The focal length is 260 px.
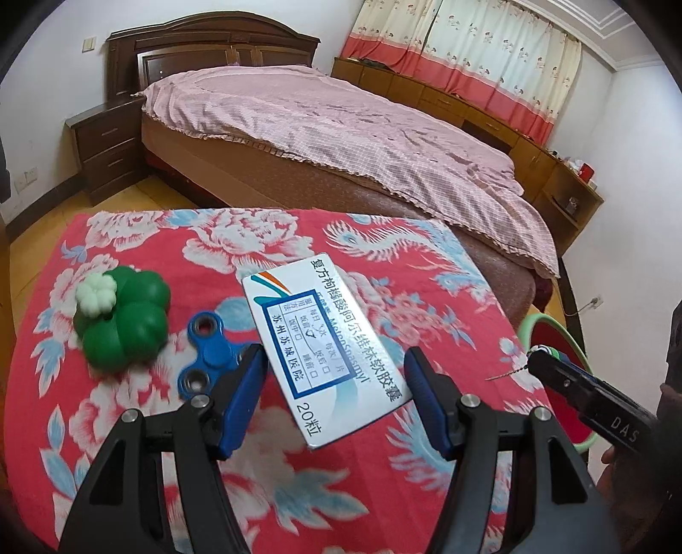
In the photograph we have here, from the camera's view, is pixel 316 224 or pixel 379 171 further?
pixel 379 171

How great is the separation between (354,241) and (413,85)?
2928 millimetres

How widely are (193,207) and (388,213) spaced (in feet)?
2.980

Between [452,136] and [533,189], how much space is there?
53.78 inches

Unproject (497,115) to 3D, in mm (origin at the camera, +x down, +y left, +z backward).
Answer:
(-1832, -1773, -2158)

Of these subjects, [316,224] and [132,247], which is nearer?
[132,247]

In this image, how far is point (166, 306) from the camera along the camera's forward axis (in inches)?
6.83

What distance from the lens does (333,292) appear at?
127 mm

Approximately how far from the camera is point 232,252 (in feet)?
0.798

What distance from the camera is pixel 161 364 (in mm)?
150

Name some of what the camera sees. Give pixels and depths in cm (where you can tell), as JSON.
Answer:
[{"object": "medicine box", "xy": [324, 341], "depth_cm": 11.0}, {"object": "clover toy", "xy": [124, 324], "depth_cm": 13.6}, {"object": "curtains", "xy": [465, 55]}, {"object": "red cloth", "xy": [384, 256], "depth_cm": 29.8}]

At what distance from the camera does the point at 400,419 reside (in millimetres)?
173

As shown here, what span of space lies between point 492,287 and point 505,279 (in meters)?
0.042

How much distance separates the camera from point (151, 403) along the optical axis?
130 mm

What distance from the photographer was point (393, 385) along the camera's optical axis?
0.102 m

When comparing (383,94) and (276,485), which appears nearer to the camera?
(276,485)

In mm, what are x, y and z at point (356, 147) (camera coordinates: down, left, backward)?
(-373, -46, -692)

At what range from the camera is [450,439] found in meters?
0.062
